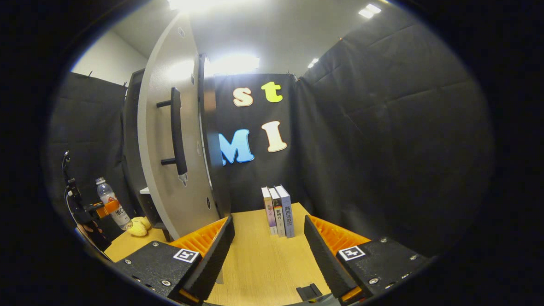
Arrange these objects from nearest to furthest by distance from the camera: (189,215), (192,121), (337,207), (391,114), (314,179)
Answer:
(189,215) → (192,121) → (391,114) → (337,207) → (314,179)

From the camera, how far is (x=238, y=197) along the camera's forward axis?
103.4 centimetres

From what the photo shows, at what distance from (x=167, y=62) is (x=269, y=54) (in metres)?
3.05

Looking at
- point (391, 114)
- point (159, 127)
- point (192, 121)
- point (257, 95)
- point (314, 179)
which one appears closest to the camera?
point (159, 127)

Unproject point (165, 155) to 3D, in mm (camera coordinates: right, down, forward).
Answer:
(-148, 4, 168)

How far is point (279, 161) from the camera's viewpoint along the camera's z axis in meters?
1.12

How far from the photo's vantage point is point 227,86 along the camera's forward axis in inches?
47.95

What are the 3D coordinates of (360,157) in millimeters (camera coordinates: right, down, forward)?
(460, 29, 672)

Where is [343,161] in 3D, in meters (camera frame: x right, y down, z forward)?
(0.420, 0.057, 0.793)

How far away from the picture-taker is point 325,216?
88.0cm

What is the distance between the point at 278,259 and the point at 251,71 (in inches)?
144.52

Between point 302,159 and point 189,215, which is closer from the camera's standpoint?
point 189,215

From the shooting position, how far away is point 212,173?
0.45 meters

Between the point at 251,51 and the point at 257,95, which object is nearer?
the point at 257,95

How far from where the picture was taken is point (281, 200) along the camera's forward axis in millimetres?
500

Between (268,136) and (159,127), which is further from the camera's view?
(268,136)

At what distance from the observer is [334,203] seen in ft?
2.70

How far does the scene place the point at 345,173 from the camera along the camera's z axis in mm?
777

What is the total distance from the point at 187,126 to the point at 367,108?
0.76 meters

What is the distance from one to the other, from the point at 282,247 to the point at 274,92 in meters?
1.34

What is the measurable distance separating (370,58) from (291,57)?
107.27 inches

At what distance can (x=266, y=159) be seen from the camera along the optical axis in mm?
1112

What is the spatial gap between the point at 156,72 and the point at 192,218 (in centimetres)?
28.0
